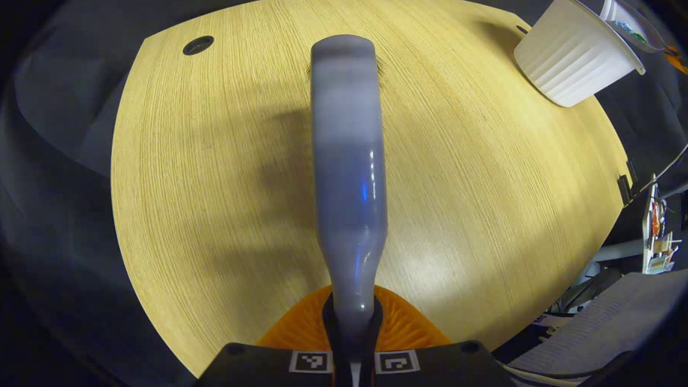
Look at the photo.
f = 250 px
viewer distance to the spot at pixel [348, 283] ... 4 inches
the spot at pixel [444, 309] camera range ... 8 inches
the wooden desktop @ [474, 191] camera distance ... 9 inches
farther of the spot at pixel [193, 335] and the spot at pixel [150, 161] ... the spot at pixel [150, 161]
